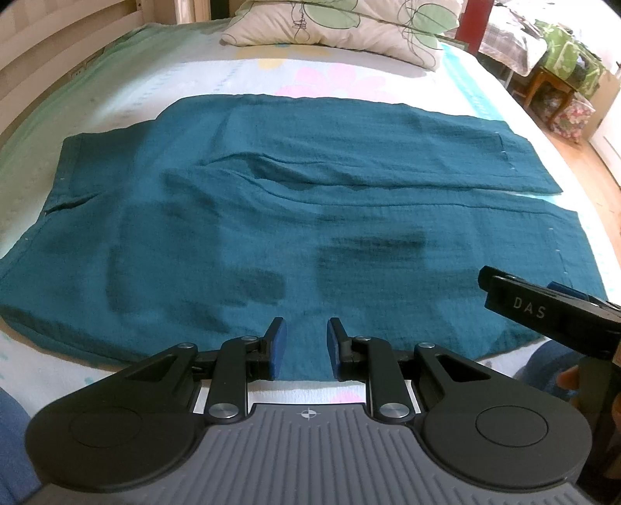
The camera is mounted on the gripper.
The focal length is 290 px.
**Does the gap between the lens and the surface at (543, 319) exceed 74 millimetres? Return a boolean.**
true

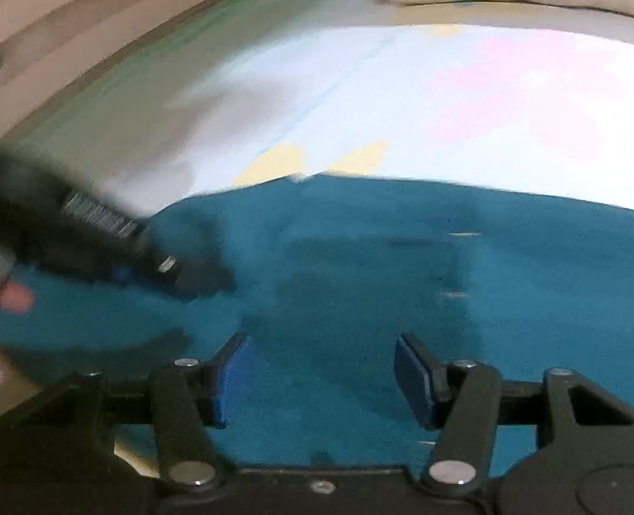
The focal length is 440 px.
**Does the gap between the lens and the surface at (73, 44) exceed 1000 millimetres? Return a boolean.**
false

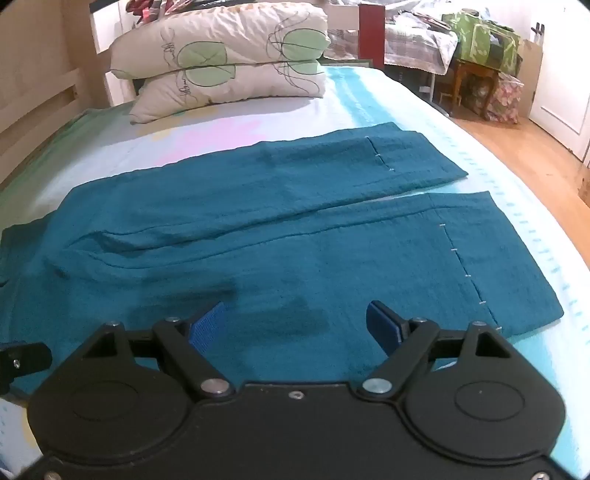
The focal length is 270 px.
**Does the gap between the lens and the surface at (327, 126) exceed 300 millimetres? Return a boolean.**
true

